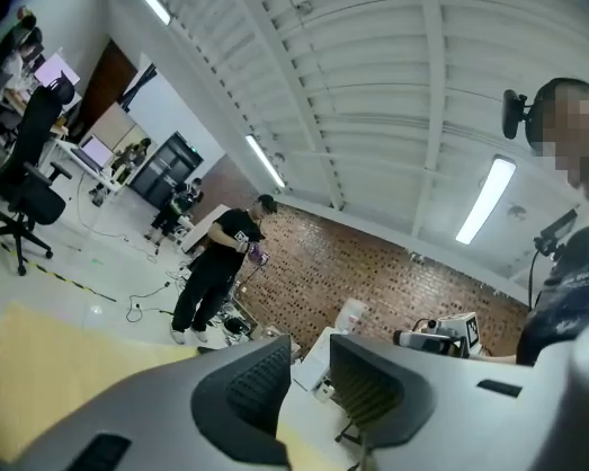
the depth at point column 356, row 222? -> 300 centimetres
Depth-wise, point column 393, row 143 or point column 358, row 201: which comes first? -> Point column 393, row 143
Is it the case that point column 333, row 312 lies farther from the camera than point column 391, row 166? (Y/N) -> Y
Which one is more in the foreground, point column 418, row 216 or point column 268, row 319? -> Point column 418, row 216
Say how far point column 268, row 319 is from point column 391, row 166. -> 304 centimetres
